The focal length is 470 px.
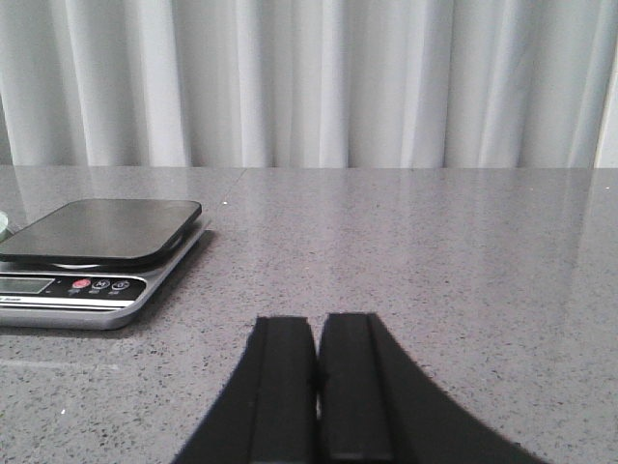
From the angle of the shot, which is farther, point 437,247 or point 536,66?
point 536,66

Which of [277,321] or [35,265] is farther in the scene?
[35,265]

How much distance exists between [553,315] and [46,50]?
2.609 ft

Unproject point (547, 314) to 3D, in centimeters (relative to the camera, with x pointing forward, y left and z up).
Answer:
(34.2, -17.2, -6.7)

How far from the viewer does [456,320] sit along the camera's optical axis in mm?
336

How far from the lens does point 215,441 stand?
69mm

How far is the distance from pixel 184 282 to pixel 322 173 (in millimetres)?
398

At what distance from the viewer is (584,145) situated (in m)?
0.761

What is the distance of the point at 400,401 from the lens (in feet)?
0.247

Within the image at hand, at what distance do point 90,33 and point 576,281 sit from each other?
2.417ft

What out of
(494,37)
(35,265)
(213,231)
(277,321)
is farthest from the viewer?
(494,37)

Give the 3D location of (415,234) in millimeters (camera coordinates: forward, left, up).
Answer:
(495, -114, -14)

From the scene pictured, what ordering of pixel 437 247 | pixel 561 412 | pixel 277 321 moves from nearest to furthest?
pixel 277 321, pixel 561 412, pixel 437 247

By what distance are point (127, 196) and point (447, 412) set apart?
62.1 centimetres

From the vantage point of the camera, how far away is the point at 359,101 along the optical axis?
763 mm

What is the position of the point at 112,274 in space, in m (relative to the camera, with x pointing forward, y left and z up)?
(0.359, 0.145, -0.040)

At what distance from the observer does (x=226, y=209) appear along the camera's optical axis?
0.580 m

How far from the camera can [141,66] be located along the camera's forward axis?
30.28 inches

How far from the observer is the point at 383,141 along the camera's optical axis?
30.70 inches

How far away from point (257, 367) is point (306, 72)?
2.338ft

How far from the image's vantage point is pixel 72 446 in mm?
231

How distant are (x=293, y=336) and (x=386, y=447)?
0.032 metres

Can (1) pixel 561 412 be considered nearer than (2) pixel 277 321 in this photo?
No
